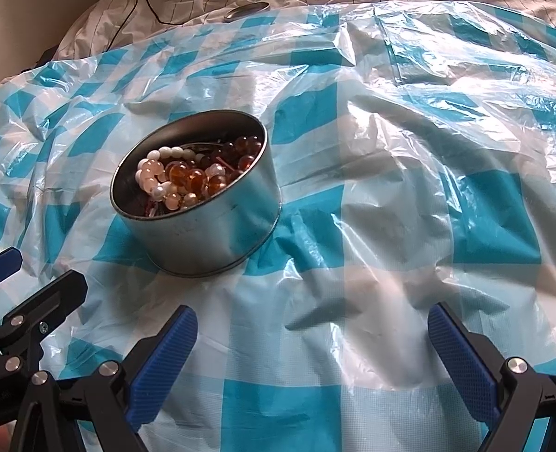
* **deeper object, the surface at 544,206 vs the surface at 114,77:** The surface at 114,77
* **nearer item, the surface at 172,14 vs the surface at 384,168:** The surface at 384,168
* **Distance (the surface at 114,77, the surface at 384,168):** 55.2 centimetres
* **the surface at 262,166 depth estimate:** 13.9 centimetres
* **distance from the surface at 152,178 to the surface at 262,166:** 6.0 centimetres
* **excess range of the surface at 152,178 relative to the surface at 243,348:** 2.1 centimetres
